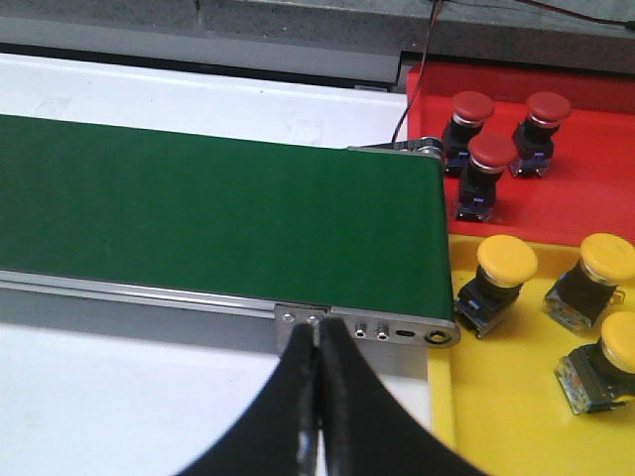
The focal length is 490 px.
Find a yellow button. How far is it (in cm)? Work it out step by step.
Location: (506, 257)
Opposite edges: (486, 238), (527, 279)
Apparent span = √((527 - 486)² + (279 - 238)²) = 58 px
Physical span ≈ 3.6 cm
Depth = focal length · physical span / apparent span = 490 · 3.6 / 58 = 30.4 cm
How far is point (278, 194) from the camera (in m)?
0.358
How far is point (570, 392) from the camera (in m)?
0.326
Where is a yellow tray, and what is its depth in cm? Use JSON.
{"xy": [501, 411], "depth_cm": 32.7}
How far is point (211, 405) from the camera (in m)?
0.328
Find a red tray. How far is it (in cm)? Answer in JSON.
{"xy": [585, 195], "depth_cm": 46.1}
